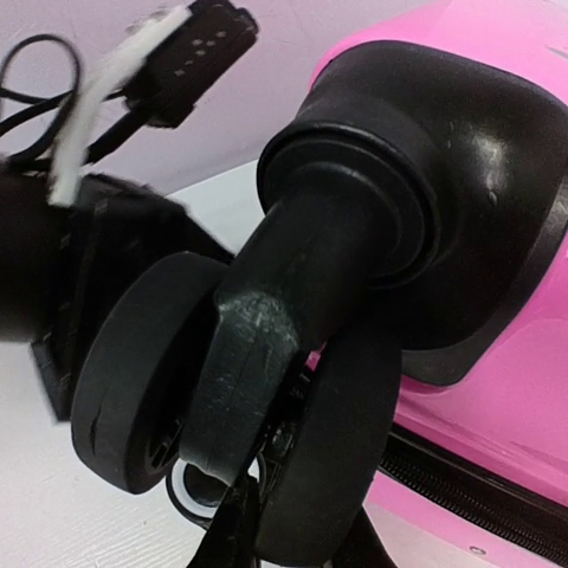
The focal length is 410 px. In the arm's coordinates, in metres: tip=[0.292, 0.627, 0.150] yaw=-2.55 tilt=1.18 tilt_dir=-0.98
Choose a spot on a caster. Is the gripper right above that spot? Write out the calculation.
Caster: at (141, 379)
Going straight down, the gripper lands at: (288, 487)
Offset right in the image ≈ -0.026 m
Offset up in the image ≈ 0.006 m
Image right, in the arm's axes = (cos(yaw), sin(yaw)) = (cos(-2.55), sin(-2.55)) = (-0.830, -0.558)
Image up, in the arm's axes = (-sin(yaw), cos(yaw)) = (0.558, -0.830)
Move = offset right × image right + offset up × image up = -0.026 × (-0.830, -0.558) + 0.006 × (0.558, -0.830) = (0.025, 0.010) m
Goal = tip + move = (0.292, 0.627) + (0.025, 0.010) = (0.317, 0.637) m
Distance to move = √(0.025² + 0.010²) = 0.027 m
Lined up (within 0.02 m)? 0.027 ≥ 0.02, so no
